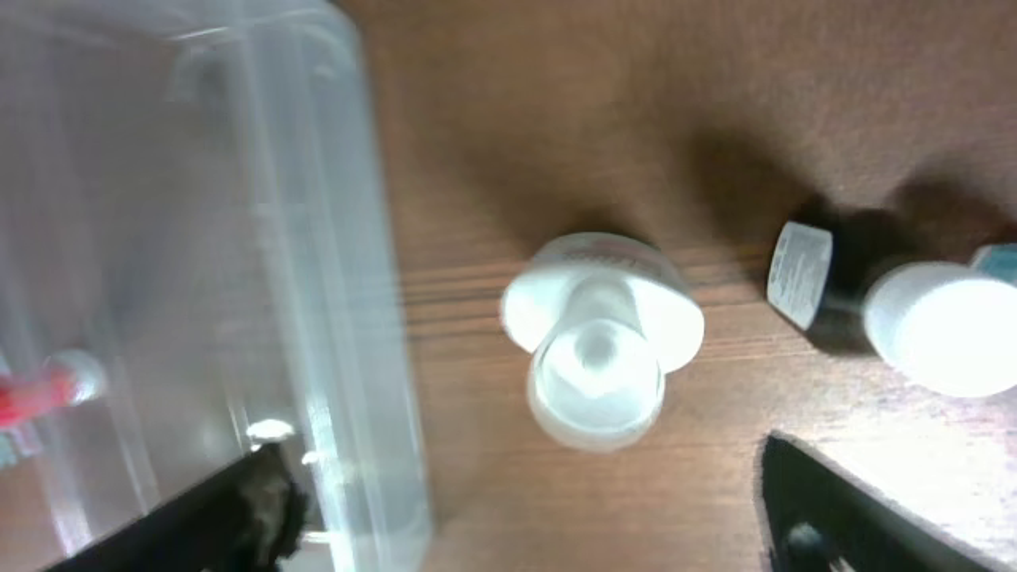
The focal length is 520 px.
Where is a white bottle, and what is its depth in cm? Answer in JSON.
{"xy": [601, 315], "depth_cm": 12.8}
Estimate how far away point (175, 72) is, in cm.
27.6
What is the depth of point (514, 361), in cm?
26.8
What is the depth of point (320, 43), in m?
0.25
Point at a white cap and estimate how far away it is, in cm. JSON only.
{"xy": [941, 309], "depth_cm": 12.2}
